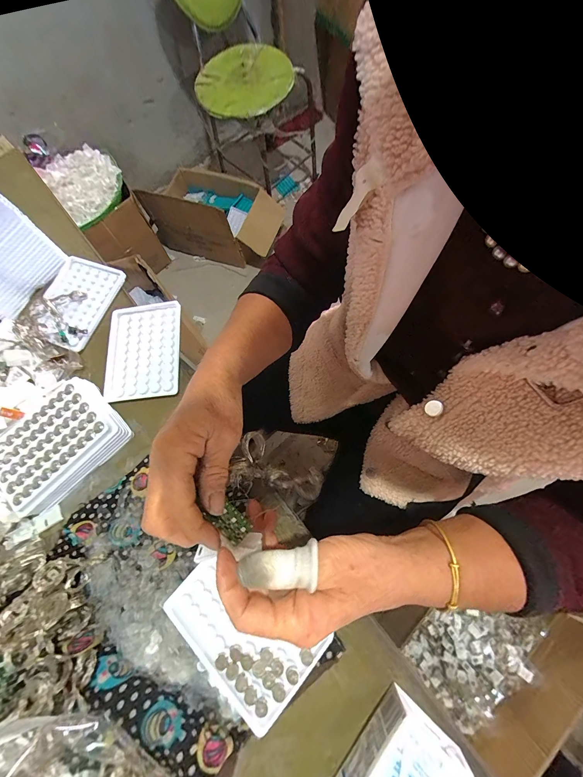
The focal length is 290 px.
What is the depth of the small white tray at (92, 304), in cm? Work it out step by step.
Edge pixels: (113, 268), (63, 347)
True size ≈ 13.2 cm
Size in pixels = √((113 - 63)² + (347 - 268)²) = 93 px
Depth = focal length · true size / size in pixels = 290 · 13.2 / 93 = 41.2 cm
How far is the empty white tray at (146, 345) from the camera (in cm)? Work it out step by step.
Edge pixels: (142, 305), (141, 399)
True size ≈ 12.2 cm
Size in pixels = √((142 - 141)² + (399 - 305)²) = 94 px
Depth = focal length · true size / size in pixels = 290 · 12.2 / 94 = 37.6 cm
